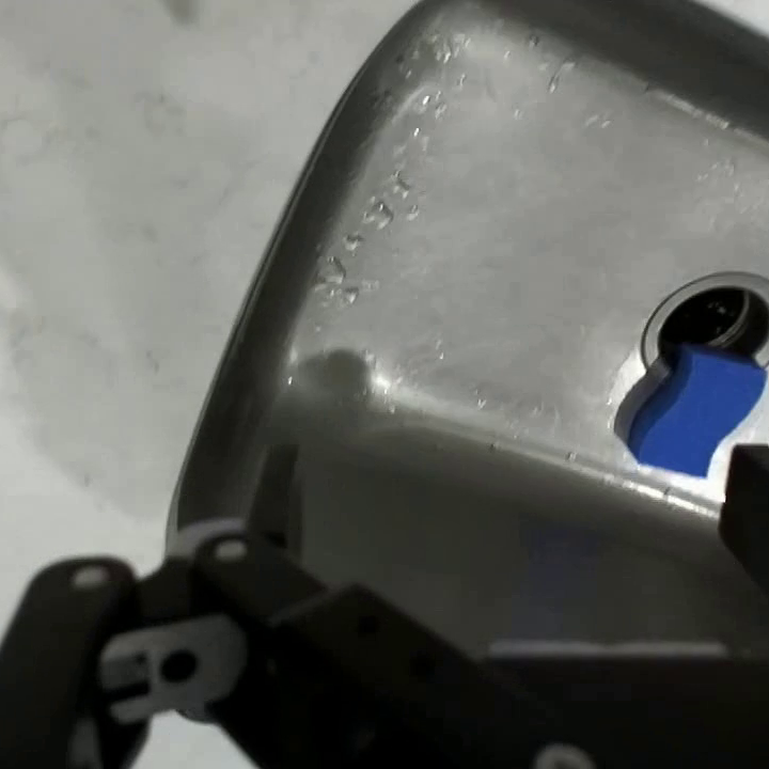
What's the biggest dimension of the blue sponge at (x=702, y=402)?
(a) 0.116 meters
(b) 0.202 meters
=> a
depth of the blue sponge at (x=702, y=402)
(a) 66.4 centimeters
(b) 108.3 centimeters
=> a
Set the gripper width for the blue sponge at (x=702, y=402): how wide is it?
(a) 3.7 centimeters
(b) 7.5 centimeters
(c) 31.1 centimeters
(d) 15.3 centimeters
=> b
